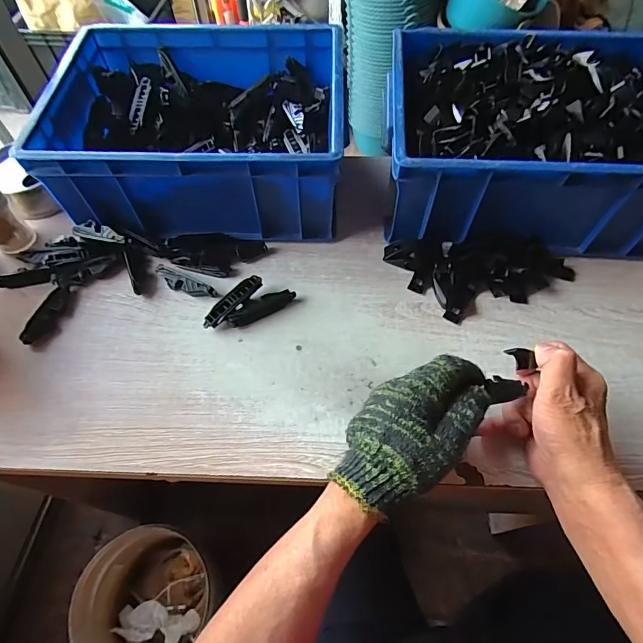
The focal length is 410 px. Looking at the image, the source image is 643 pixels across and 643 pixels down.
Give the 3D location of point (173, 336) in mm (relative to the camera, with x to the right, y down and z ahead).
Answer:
(-167, 18, 457)

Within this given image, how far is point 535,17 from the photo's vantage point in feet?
4.15

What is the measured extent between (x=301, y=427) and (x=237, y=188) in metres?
0.27

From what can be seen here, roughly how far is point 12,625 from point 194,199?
105.9cm

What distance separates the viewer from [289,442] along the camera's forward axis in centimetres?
39.3

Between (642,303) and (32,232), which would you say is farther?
(32,232)

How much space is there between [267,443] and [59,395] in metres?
0.23

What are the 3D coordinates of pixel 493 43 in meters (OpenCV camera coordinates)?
(0.211, -0.341, 0.526)

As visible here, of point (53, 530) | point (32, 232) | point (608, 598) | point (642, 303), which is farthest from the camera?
point (53, 530)

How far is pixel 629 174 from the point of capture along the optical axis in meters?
0.41

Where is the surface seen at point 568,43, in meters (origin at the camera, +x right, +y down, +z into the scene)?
(0.296, -0.333, 0.514)

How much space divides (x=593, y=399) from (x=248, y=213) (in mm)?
391

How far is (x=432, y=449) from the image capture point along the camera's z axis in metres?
0.31

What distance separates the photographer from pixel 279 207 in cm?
48.1

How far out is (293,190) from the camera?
458 mm

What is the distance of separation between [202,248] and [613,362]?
1.586ft

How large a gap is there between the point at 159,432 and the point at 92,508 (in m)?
0.83

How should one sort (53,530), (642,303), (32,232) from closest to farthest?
(642,303) < (32,232) < (53,530)

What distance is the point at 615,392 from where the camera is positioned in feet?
1.37

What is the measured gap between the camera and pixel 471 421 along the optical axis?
0.32 m

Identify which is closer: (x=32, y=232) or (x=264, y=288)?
(x=264, y=288)

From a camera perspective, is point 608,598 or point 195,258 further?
point 195,258

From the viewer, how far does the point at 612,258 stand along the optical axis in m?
0.51
